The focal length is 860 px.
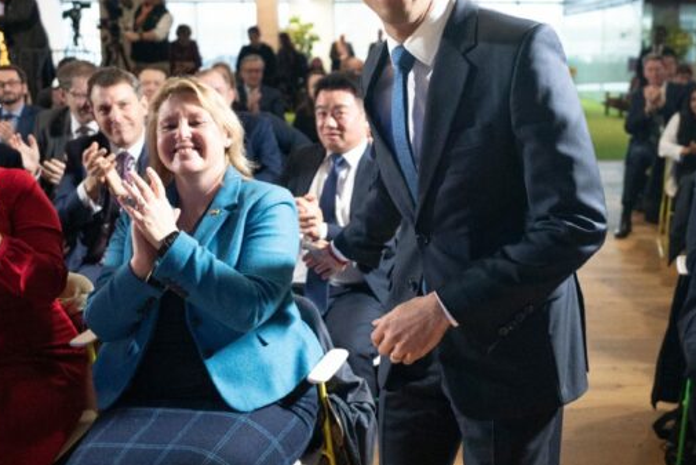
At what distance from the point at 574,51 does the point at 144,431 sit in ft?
93.7

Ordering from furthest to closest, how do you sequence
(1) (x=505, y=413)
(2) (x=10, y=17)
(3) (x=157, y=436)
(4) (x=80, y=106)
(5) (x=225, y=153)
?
(2) (x=10, y=17), (4) (x=80, y=106), (5) (x=225, y=153), (3) (x=157, y=436), (1) (x=505, y=413)

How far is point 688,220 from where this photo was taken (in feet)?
11.1

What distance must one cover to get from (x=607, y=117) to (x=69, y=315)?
64.0ft

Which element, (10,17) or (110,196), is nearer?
(110,196)

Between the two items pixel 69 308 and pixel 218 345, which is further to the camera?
pixel 69 308

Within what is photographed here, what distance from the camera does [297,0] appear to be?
23.9 m

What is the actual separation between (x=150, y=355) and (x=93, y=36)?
19198 millimetres

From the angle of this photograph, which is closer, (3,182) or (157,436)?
(157,436)

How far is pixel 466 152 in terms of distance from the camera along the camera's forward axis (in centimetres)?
143

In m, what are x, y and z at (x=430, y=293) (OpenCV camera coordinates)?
(0.13, 0.10, 1.44)

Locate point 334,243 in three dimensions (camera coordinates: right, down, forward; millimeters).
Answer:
(-33, 25, 1975)

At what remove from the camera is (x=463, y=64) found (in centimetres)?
143

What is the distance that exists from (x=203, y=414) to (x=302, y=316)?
1.53 ft

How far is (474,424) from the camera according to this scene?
1.57 m

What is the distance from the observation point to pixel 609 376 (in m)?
4.22

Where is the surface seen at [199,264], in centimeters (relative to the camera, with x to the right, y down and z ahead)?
(-33, 7, 192)

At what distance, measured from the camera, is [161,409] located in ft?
6.83

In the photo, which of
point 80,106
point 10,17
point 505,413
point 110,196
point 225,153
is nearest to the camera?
point 505,413

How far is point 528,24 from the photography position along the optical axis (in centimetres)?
143

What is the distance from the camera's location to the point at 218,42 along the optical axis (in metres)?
25.4

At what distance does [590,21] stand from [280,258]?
25025 mm

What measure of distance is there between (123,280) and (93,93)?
75.7 inches
